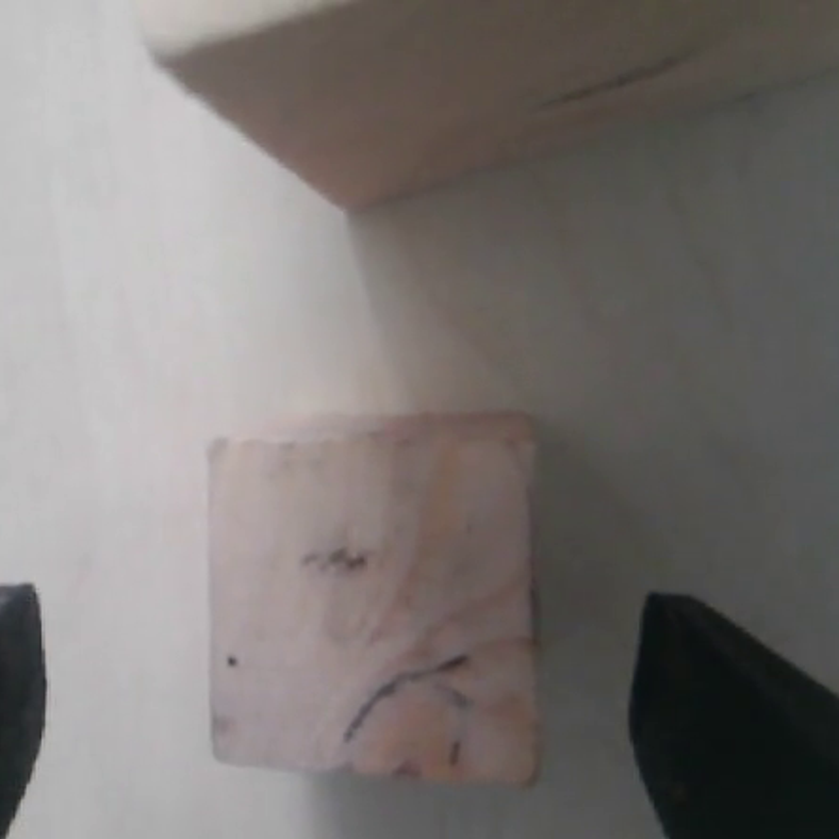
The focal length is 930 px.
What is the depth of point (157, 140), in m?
0.152
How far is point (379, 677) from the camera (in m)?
0.110
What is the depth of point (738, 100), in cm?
13.3
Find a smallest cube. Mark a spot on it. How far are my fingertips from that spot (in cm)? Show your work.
Where the fingertips would meet: pixel (352, 658), depth ≈ 12.0 cm
Smallest cube: pixel (374, 651), depth ≈ 11.0 cm
Forward = object depth − fingertip depth = 11.0 − 12.0 = -1.0 cm
Right of the fingertips ≈ 0.2 cm
Down from the fingertips ≈ -0.3 cm
Distance = √(forward² + right² + down²) = √((-1.0)² + 0.2² + (-0.3)²) = 1.1 cm
